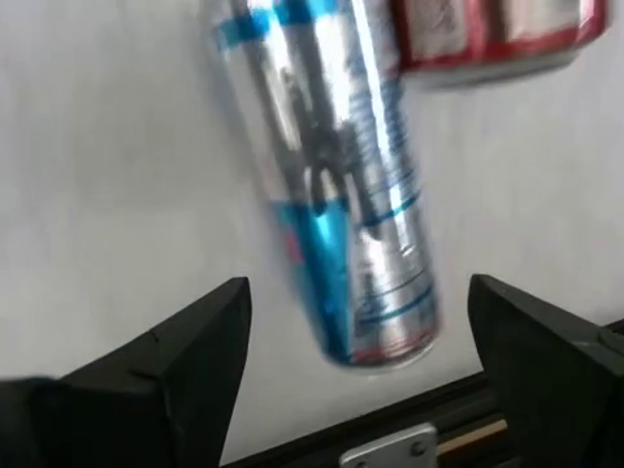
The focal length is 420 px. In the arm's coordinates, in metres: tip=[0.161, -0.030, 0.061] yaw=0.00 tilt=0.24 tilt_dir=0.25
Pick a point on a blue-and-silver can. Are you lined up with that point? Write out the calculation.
Blue-and-silver can: at (341, 207)
Where the gripper would land: (333, 269)
Offset right in the picture ≈ 0.002 m
Offset up in the picture ≈ 0.020 m
Picture right, in the arm's axes = (cos(yaw), sin(yaw)) = (cos(0.00), sin(0.00)) = (1.000, 0.000)
Picture up, in the arm's axes = (-sin(yaw), cos(yaw)) = (0.000, 1.000)
Move = offset right * picture right + offset up * picture up = 0.002 * (1.000, 0.000) + 0.020 * (0.000, 1.000) = (0.002, 0.020) m
Target = tip + move = (0.161, -0.030) + (0.002, 0.020) = (0.163, -0.010) m
Length of the move = sqrt(0.002^2 + 0.020^2) = 0.02010 m
Lined up (within 0.02 m)? 0.02010 >= 0.02, so no
